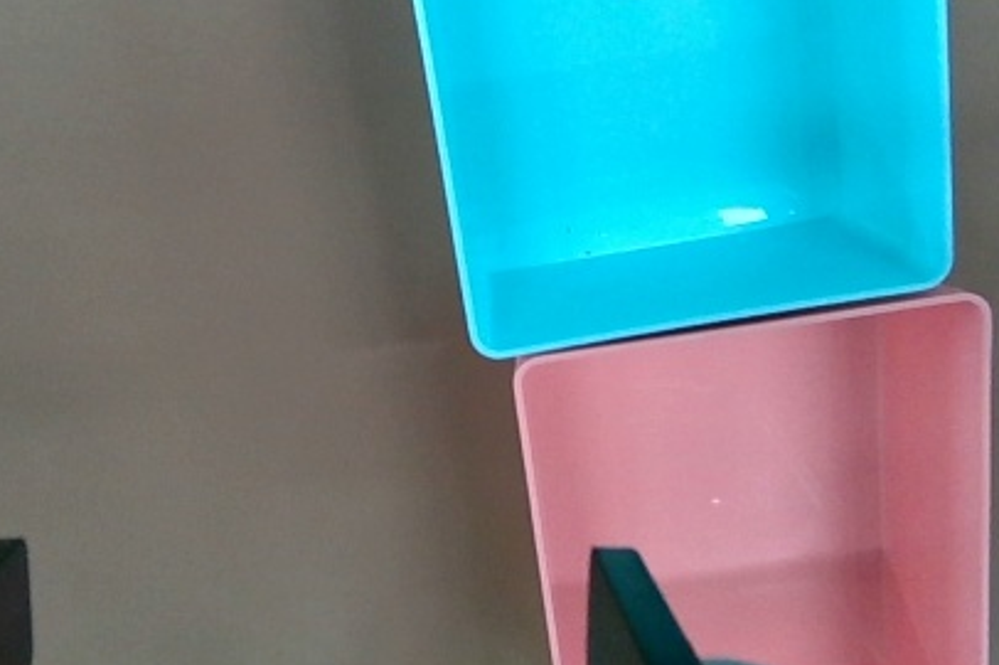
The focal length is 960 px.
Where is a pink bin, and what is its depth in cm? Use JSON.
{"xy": [793, 464], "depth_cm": 60.4}
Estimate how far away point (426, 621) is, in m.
0.643
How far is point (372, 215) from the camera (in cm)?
56.9
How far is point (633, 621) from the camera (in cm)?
12.3
